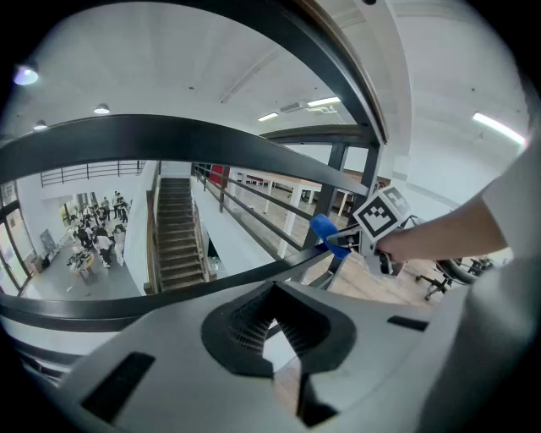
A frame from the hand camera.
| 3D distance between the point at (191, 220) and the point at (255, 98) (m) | 5.00 |
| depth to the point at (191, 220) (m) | 3.92 |
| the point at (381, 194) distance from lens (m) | 0.17 |
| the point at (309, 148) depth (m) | 4.66 |
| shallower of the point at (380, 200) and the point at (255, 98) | point at (380, 200) |
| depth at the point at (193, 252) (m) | 3.41 |
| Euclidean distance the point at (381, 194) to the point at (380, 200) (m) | 0.01 |
